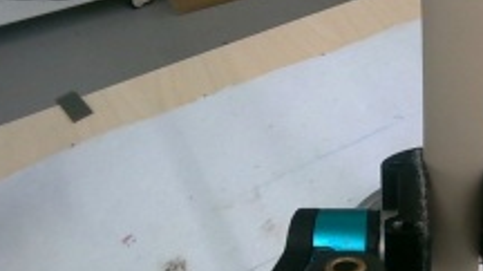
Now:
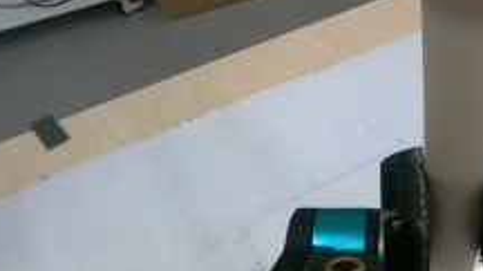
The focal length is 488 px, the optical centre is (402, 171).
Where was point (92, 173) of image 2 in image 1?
[115, 142]
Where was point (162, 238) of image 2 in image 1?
[180, 199]
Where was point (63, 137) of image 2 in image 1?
[87, 111]
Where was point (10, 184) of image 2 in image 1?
[38, 152]
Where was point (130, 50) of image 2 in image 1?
[139, 43]
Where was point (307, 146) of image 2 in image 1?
[313, 121]
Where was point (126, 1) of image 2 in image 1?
out of view
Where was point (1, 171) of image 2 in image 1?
[30, 140]
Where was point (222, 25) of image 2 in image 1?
[229, 20]
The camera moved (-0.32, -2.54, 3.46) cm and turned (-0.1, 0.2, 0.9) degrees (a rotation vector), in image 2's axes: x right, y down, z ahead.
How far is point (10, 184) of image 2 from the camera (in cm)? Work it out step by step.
Match in image 1: (38, 152)
Lens distortion: too large to triangulate
Depth ≈ 42.3 cm
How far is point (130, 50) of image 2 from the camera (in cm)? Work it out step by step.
Match in image 1: (139, 43)
Lens distortion: small
With the camera's turn undone = (139, 43) rotated by (0.1, -0.2, -0.9) degrees = (135, 46)
Parallax in x = 135 − 130 = 5 px, too small to triangulate
Depth ≈ 164.7 cm
